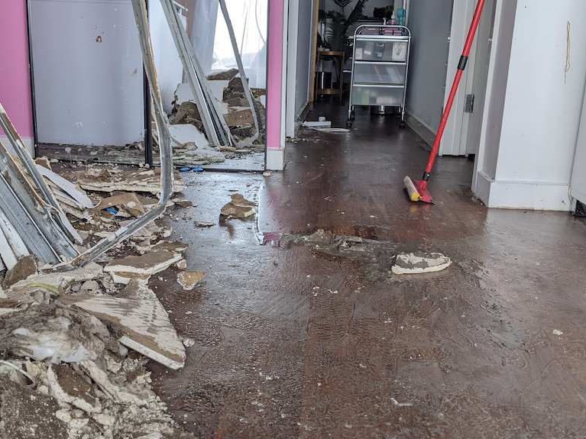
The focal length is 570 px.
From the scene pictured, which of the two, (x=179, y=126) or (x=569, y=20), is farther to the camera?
(x=179, y=126)

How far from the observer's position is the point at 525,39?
284 cm

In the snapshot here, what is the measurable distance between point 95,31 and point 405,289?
2874mm

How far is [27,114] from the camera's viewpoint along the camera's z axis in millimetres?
3807

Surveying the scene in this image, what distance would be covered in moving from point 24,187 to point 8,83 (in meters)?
2.27

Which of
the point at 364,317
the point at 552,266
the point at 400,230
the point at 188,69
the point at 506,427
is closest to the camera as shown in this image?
the point at 506,427

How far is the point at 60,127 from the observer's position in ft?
12.7

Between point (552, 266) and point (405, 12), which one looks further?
point (405, 12)

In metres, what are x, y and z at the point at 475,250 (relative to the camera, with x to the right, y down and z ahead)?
(0.76, 0.13, 2.36)

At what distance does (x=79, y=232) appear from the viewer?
236cm

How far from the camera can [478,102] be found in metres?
4.39

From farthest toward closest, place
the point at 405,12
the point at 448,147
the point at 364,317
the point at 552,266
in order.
the point at 405,12 → the point at 448,147 → the point at 552,266 → the point at 364,317

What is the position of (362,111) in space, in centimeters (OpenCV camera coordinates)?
(100, -157, 820)

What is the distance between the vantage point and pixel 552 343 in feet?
5.24

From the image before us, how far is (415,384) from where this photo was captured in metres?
1.37

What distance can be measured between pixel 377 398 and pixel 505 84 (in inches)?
85.1

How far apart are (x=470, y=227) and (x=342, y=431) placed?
5.65 feet

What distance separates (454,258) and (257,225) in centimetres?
89

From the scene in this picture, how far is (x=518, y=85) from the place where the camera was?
2.90 metres

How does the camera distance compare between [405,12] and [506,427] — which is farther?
[405,12]

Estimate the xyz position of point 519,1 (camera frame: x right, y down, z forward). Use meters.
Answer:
(1.11, -1.07, 2.79)

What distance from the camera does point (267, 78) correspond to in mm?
3676

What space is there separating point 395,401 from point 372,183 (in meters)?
2.38
